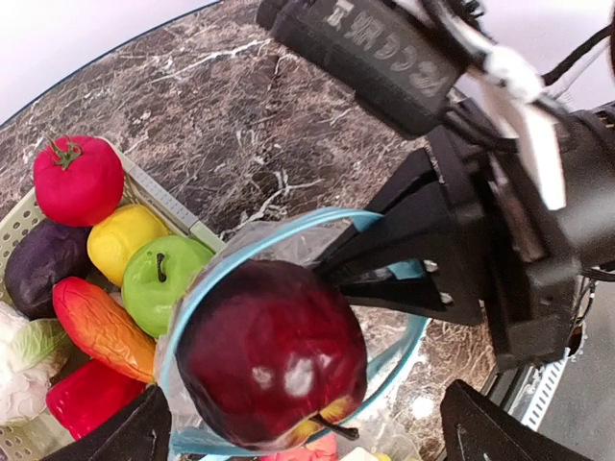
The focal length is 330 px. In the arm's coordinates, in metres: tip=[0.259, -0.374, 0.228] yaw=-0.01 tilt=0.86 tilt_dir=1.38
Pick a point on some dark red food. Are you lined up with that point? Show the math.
Dark red food: at (78, 170)
Spot straight below the gripper: (300, 403)
Offset right in the image ≈ -0.151 m
Offset up in the image ≈ 0.137 m
Image right, in the arm's axes = (cos(yaw), sin(yaw)) = (cos(-0.01), sin(-0.01)) = (1.000, -0.010)
Image up, in the arm's axes = (-sin(yaw), cos(yaw)) = (0.010, 1.000)
Move = offset right · image right + offset up · image up = -0.151 · (1.000, -0.010) + 0.137 · (0.010, 1.000) = (-0.150, 0.139) m
New position = tip + move = (0.259, -0.374) + (-0.150, 0.139) = (0.109, -0.235) m
Distance to move = √((-0.150)² + 0.139²) = 0.205 m
Lined up (within 0.02 m)? 0.205 ≥ 0.02, so no
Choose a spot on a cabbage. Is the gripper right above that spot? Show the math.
Cabbage: at (35, 348)
Spot straight below the gripper: (300, 403)
Offset right in the image ≈ -0.193 m
Offset up in the image ≈ 0.007 m
Image right, in the arm's axes = (cos(yaw), sin(yaw)) = (cos(-0.01), sin(-0.01)) = (1.000, -0.010)
Image up, in the arm's axes = (-sin(yaw), cos(yaw)) = (0.010, 1.000)
Move = offset right · image right + offset up · image up = -0.193 · (1.000, -0.010) + 0.007 · (0.010, 1.000) = (-0.193, 0.009) m
New position = tip + move = (0.259, -0.374) + (-0.193, 0.009) = (0.066, -0.365) m
Distance to move = √((-0.193)² + 0.009²) = 0.193 m
Lined up (within 0.02 m)? 0.193 ≥ 0.02, so no
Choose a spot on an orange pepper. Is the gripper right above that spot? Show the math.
Orange pepper: at (99, 326)
Spot straight below the gripper: (300, 403)
Offset right in the image ≈ -0.122 m
Offset up in the image ≈ 0.033 m
Image right, in the arm's axes = (cos(yaw), sin(yaw)) = (cos(-0.01), sin(-0.01)) = (1.000, -0.010)
Image up, in the arm's axes = (-sin(yaw), cos(yaw)) = (0.010, 1.000)
Move = offset right · image right + offset up · image up = -0.122 · (1.000, -0.010) + 0.033 · (0.010, 1.000) = (-0.122, 0.034) m
New position = tip + move = (0.259, -0.374) + (-0.122, 0.034) = (0.137, -0.340) m
Distance to move = √((-0.122)² + 0.034²) = 0.127 m
Lined up (within 0.02 m)? 0.127 ≥ 0.02, so no
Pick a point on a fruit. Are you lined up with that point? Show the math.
Fruit: at (160, 271)
Spot straight below the gripper: (300, 403)
Offset right in the image ≈ -0.076 m
Offset up in the image ≈ 0.073 m
Image right, in the arm's axes = (cos(yaw), sin(yaw)) = (cos(-0.01), sin(-0.01)) = (1.000, -0.010)
Image up, in the arm's axes = (-sin(yaw), cos(yaw)) = (0.010, 1.000)
Move = offset right · image right + offset up · image up = -0.076 · (1.000, -0.010) + 0.073 · (0.010, 1.000) = (-0.075, 0.074) m
New position = tip + move = (0.259, -0.374) + (-0.075, 0.074) = (0.184, -0.300) m
Distance to move = √((-0.075)² + 0.074²) = 0.105 m
Lined up (within 0.02 m)? 0.105 ≥ 0.02, so no
